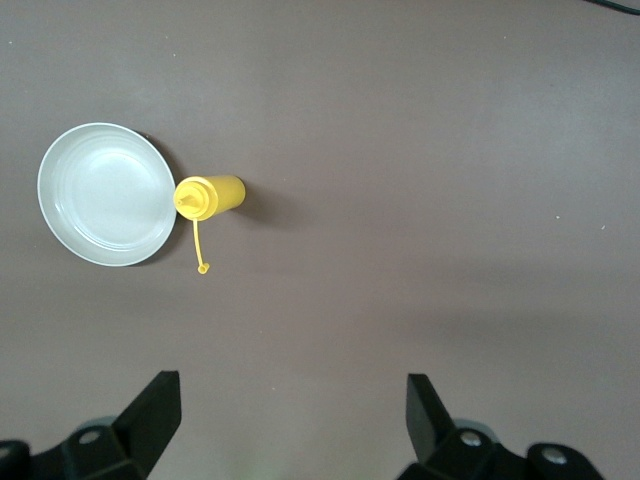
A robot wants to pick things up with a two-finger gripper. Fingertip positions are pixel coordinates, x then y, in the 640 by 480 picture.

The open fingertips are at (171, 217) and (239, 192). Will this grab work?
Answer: Yes

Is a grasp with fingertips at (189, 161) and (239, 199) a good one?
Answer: No

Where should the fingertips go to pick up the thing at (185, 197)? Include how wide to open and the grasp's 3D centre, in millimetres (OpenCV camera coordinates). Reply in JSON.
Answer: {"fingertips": [[182, 170], [230, 210]], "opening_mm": 69, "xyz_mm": [-129, -57, 429]}

